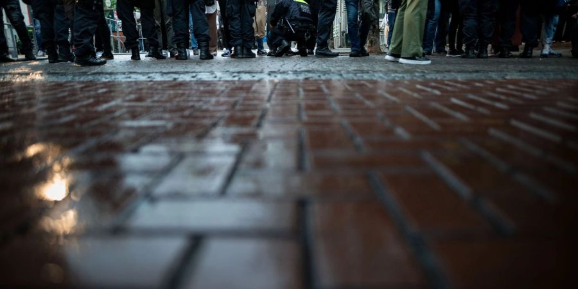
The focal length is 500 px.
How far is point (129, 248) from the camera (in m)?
0.543
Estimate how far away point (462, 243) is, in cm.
54.2
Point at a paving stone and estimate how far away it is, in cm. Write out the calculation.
Location: (216, 215)
Opposite edges: (131, 218), (294, 215)
Size in pixels = √((294 - 131)² + (218 - 215)²) = 163 px
True size ≈ 20.0 cm
Depth = focal length × true size / size in pixels = 500 × 20.0 / 163 = 61.3 cm
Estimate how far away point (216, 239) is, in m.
0.555
